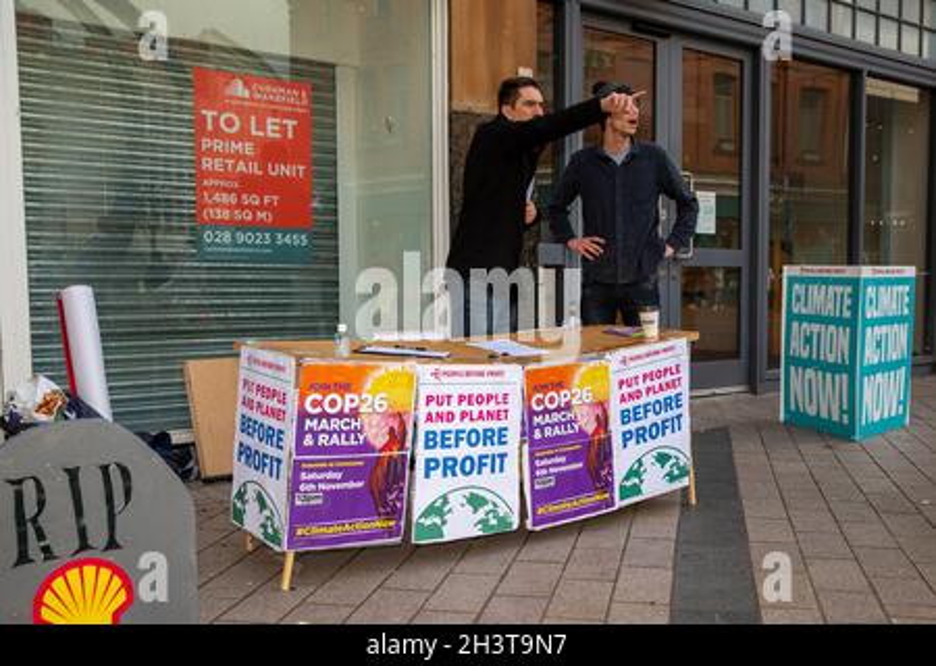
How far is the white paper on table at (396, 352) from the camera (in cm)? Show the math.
Endpoints: (355, 349), (449, 354)
Physical span ≈ 36.4 cm
Apparent span = √((449 − 355)² + (354 − 349)²) = 94 px
Focal length ≈ 910 px
Depth = focal length × physical span / apparent span = 910 × 36.4 / 94 = 352.4 cm
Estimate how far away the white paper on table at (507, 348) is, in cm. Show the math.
Endpoints: (468, 341), (545, 354)
Physical span ≈ 32.1 cm
Apparent span = √((545 − 468)² + (354 − 341)²) = 78 px
Depth = focal length × physical span / apparent span = 910 × 32.1 / 78 = 374.5 cm
